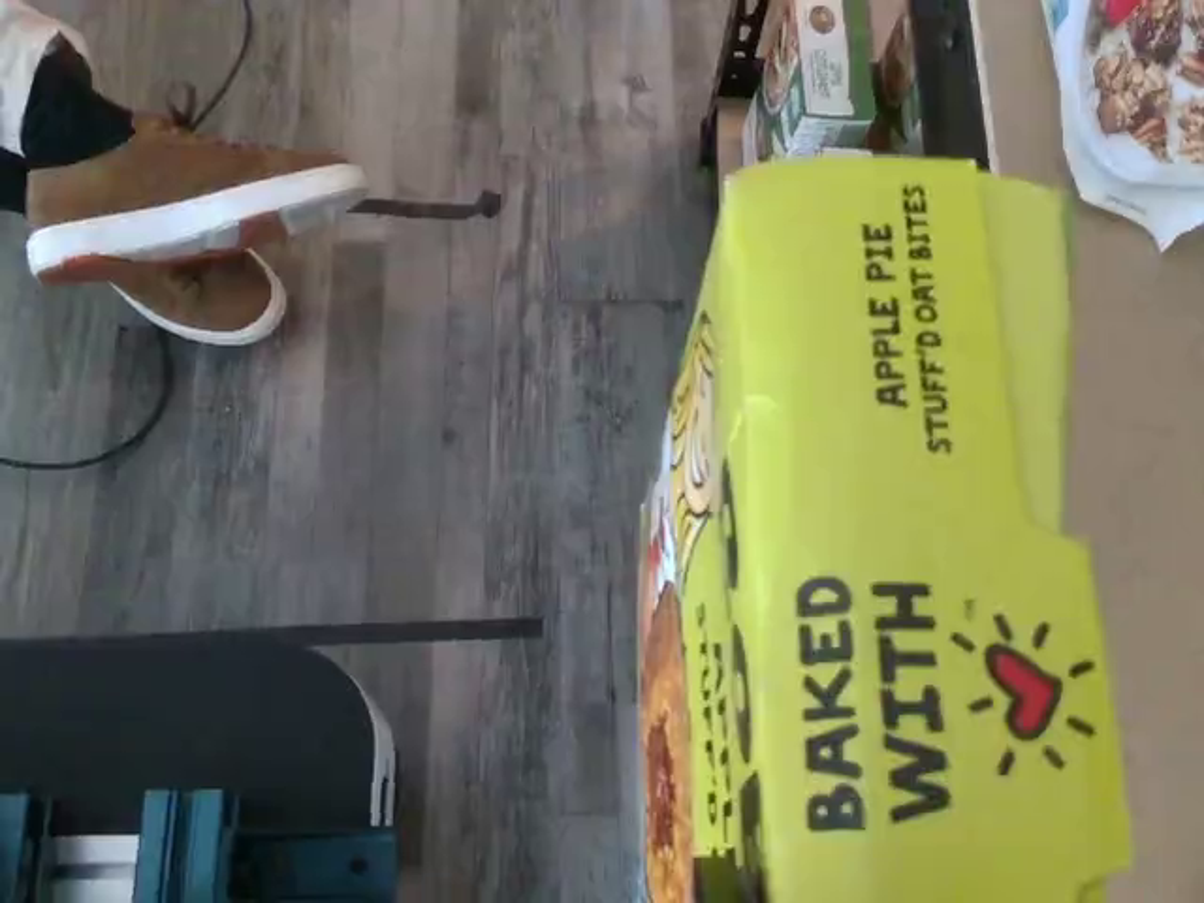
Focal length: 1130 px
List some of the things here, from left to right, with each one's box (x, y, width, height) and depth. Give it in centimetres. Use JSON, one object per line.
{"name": "brown shoe", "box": [26, 117, 341, 165], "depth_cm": 101.9}
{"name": "brown shoe", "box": [111, 250, 177, 96], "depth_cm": 112.5}
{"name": "black metal shelf", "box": [700, 0, 290, 169], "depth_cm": 46.6}
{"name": "green and white box", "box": [743, 0, 132, 164], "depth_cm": 96.2}
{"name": "granola snack bag", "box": [1042, 0, 162, 250], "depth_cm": 37.5}

